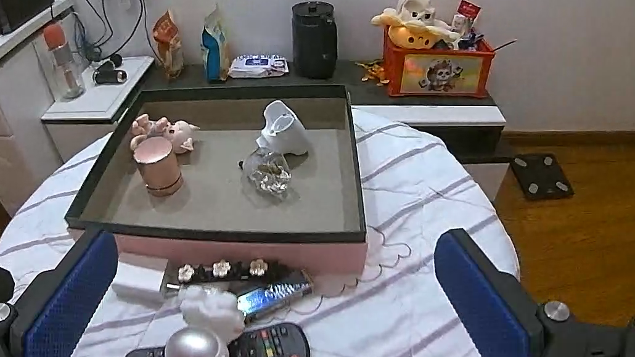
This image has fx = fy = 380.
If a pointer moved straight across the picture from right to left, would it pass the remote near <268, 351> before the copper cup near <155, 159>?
Yes
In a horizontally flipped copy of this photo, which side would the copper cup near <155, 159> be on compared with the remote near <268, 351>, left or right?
Right
